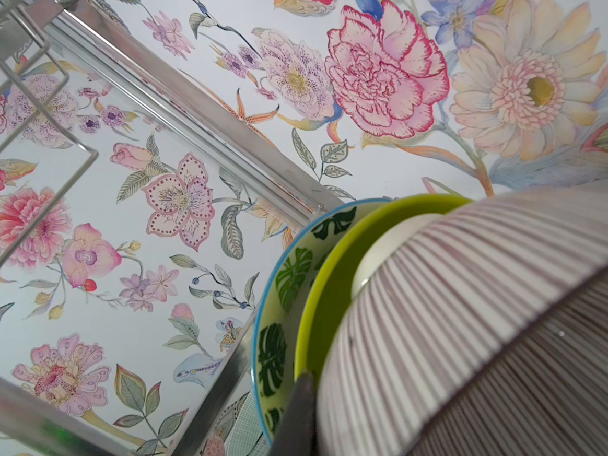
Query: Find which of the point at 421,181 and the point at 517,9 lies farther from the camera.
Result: The point at 421,181 is farther.
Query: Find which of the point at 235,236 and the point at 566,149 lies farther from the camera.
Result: The point at 235,236 is farther.
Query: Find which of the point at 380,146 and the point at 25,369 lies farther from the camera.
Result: The point at 25,369 is farther.
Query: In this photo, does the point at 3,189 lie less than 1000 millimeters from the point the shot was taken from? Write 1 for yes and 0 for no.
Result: 1
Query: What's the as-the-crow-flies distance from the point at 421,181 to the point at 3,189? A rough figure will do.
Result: The distance is about 707 millimeters.
